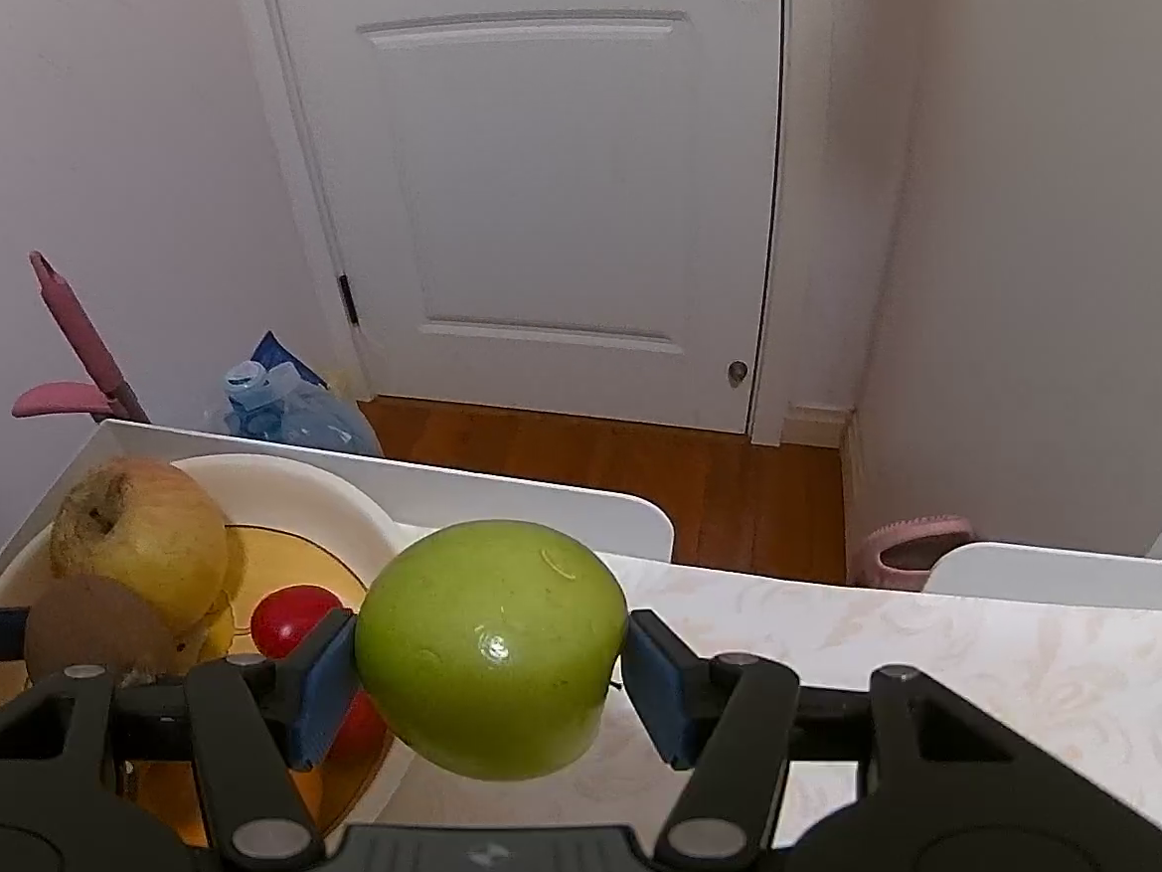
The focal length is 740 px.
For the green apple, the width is 45 mm.
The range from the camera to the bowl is 305 mm.
